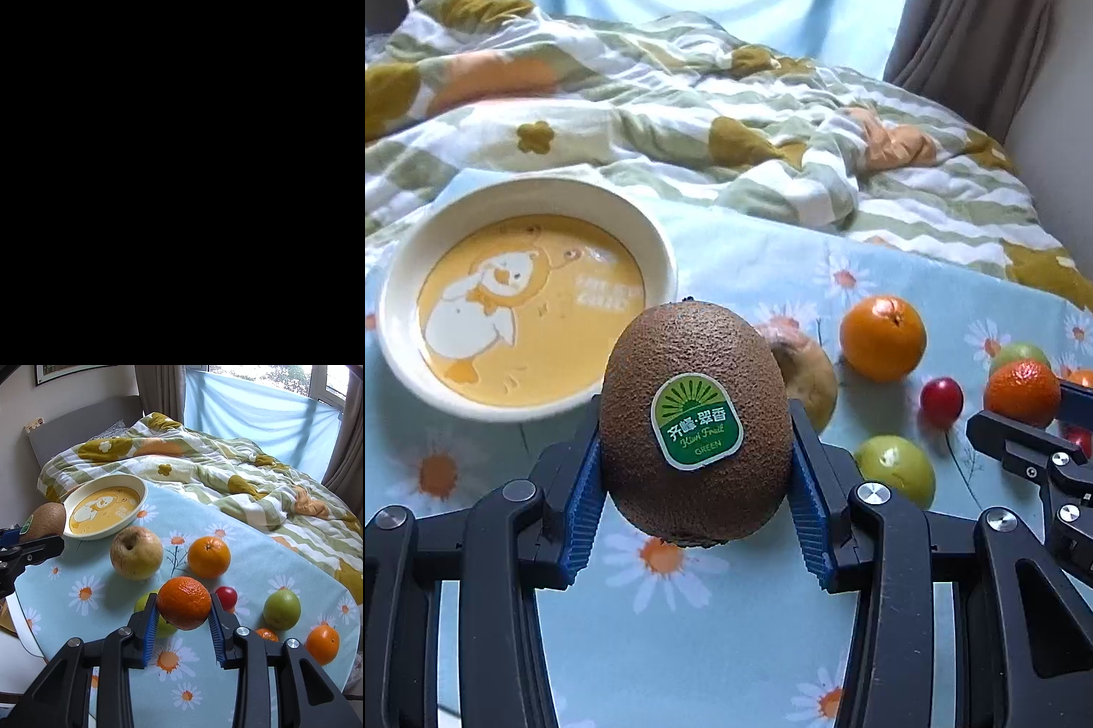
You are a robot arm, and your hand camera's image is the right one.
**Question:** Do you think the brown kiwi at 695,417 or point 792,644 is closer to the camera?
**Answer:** The brown kiwi at 695,417 is closer to the camera.

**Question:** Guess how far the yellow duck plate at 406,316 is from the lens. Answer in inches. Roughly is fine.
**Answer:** Close to 9 in.

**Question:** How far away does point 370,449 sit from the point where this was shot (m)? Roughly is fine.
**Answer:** Around 0.20 m.

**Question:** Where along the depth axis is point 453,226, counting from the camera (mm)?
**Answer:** Close to 270 mm.

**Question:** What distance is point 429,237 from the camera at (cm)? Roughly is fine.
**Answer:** Roughly 26 cm from the viewpoint.

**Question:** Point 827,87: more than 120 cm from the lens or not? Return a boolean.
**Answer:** false

